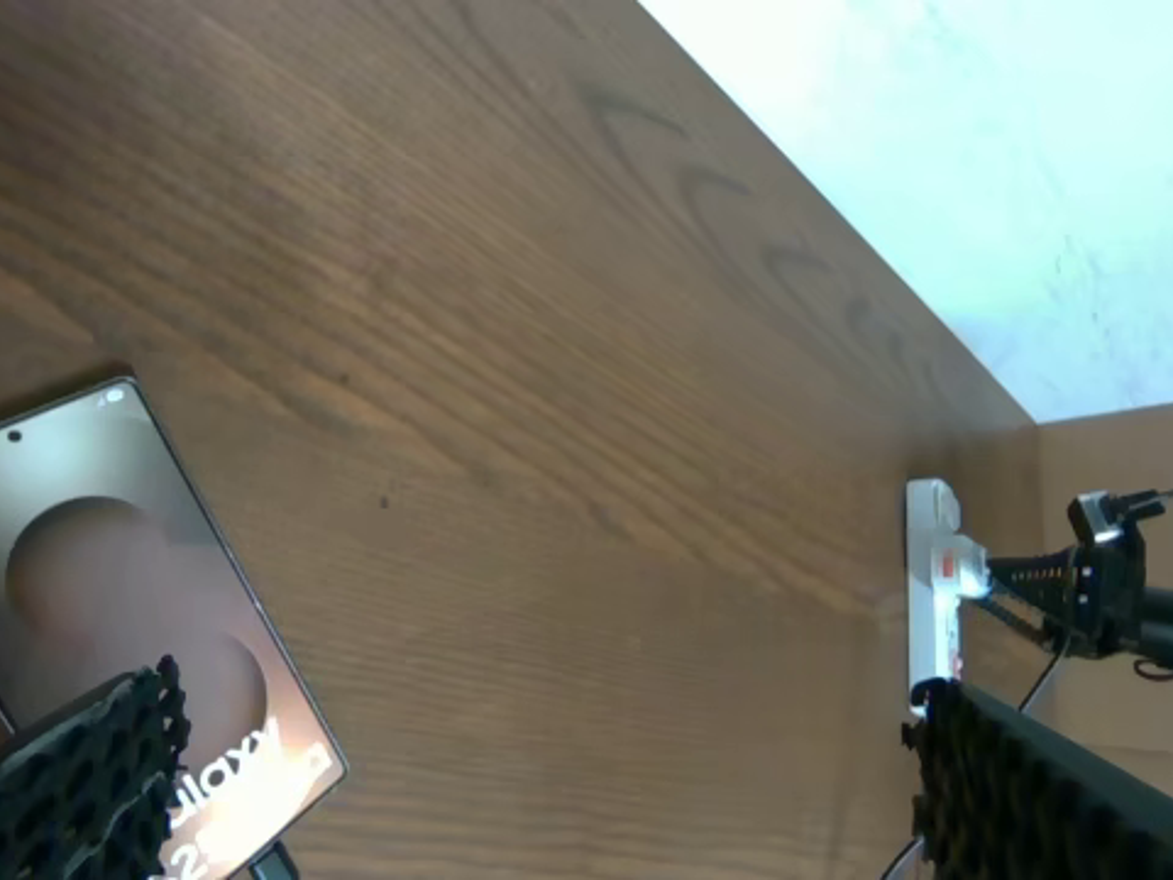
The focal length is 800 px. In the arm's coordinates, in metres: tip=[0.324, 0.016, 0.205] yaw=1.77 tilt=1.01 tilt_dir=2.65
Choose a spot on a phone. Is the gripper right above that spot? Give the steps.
Phone: pixel (42, 524)
Spot straight below the gripper: (67, 672)
Offset right in the picture ≈ -0.014 m
Offset up in the picture ≈ 0.043 m
Picture right, in the arm's axes = (cos(yaw), sin(yaw)) = (cos(1.77), sin(1.77)) = (-0.198, 0.980)
Picture up, in the arm's axes = (-sin(yaw), cos(yaw)) = (-0.980, -0.198)
Move = offset right × picture right + offset up × picture up = -0.014 × (-0.198, 0.980) + 0.043 × (-0.980, -0.198) = (-0.039, -0.022) m
Goal = tip + move = (0.324, 0.016) + (-0.039, -0.022) = (0.285, -0.006) m
Length of the move = √((-0.039)² + (-0.022)²) = 0.045 m
Lined up (within 0.02 m)? 0.045 ≥ 0.02, so no
